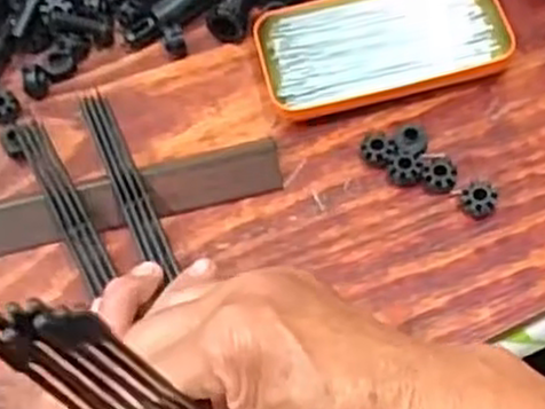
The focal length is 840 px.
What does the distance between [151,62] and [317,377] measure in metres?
0.313

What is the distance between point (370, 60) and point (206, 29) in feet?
0.343

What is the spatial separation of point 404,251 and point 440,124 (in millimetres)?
87

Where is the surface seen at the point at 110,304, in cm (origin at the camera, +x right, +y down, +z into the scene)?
(-7.7, 4.8, 41.4)

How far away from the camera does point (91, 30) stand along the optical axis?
529mm

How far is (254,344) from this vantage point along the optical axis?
0.280m

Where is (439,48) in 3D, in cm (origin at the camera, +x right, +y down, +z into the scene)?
(10.1, -9.4, 50.6)

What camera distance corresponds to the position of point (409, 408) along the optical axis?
27.8 centimetres

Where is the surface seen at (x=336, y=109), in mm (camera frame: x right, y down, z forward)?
(37, -55, 493)

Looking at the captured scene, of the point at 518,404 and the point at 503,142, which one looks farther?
the point at 503,142

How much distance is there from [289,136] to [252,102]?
0.038 m

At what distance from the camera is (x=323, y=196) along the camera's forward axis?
46.9 centimetres

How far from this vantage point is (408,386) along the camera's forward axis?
0.921 ft

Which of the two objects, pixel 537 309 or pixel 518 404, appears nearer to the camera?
pixel 518 404

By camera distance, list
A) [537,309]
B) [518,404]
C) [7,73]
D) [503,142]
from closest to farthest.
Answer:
1. [518,404]
2. [537,309]
3. [503,142]
4. [7,73]

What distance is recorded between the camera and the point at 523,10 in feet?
1.704

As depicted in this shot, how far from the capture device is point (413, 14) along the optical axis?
0.517m

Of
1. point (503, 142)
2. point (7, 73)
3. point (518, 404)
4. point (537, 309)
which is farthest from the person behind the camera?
point (7, 73)

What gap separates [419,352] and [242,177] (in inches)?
8.25

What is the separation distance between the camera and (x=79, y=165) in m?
0.509

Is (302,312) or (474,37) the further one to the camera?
(474,37)

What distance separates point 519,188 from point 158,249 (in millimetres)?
198

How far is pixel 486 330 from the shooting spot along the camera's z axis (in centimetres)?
42.2
